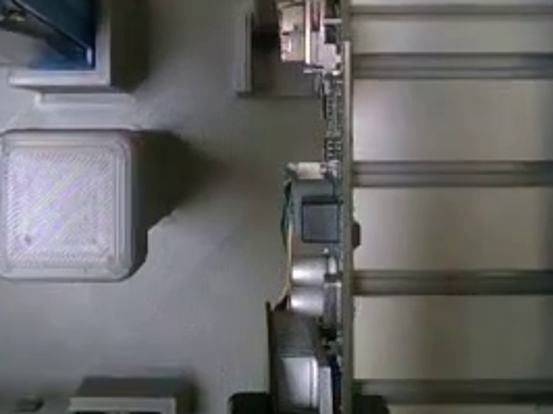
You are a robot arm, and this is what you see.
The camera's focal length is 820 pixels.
Now find how far the surface at (169, 115) is from the surface at (398, 360).
Answer: 0.121m
Can you estimate how far the surface at (410, 3) is from the surface at (506, 402)?
Answer: 0.148m
In the actual world, the surface at (132, 217) is how far from the surface at (148, 57)?
Answer: 0.148m
Quick one: depth of the surface at (169, 115)?
Answer: 0.292m
Find the distance between the surface at (132, 217) and the camera.
Answer: 0.154m
is the surface at (506, 402) closer than 0.6m to the camera
Answer: yes
Compute the depth of the surface at (410, 3) in camera coordinates.
Answer: 0.296m
